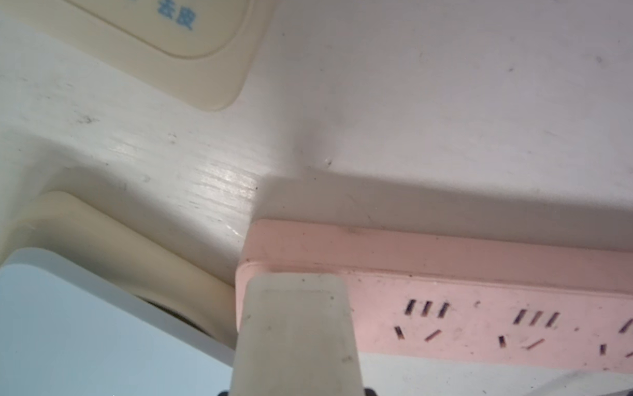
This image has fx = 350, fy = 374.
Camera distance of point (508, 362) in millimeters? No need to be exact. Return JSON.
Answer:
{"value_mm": 152}
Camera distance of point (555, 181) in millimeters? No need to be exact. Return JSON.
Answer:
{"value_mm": 135}
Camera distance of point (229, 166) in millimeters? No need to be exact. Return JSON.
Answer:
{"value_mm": 130}
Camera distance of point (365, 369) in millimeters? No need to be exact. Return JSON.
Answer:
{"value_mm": 201}
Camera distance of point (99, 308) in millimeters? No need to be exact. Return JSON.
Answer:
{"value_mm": 121}
